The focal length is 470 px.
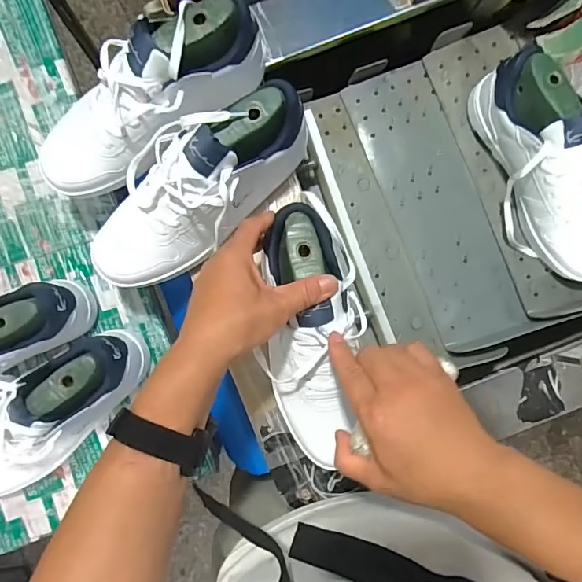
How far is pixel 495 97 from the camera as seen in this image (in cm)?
57.5

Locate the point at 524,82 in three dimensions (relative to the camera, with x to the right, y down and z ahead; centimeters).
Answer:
(26.1, -23.2, 54.9)

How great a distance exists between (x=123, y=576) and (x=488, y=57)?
2.330ft

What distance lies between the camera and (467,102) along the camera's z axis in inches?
25.24

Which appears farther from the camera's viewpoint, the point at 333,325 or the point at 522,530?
the point at 333,325

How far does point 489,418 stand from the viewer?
0.569 metres

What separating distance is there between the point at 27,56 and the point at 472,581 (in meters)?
0.773

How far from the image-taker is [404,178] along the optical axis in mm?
638

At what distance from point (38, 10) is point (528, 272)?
0.736m

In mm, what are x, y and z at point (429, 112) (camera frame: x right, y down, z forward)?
(185, -237, 649)

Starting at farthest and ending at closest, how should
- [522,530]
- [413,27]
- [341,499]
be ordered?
[413,27]
[341,499]
[522,530]

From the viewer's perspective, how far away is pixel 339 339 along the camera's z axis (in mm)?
419

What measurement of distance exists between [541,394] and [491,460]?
0.280 m

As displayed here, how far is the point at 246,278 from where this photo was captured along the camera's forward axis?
0.397m

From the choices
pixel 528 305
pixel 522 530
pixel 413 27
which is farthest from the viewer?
pixel 413 27

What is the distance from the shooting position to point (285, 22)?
1.985 feet

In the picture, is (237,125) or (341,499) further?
(341,499)

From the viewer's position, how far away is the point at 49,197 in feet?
2.088

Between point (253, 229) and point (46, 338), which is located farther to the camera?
point (46, 338)

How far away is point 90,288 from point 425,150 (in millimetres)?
485

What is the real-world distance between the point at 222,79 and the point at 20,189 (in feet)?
1.086

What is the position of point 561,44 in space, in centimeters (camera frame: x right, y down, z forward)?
(30.9, -28.1, 56.6)

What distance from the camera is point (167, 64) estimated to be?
1.472ft
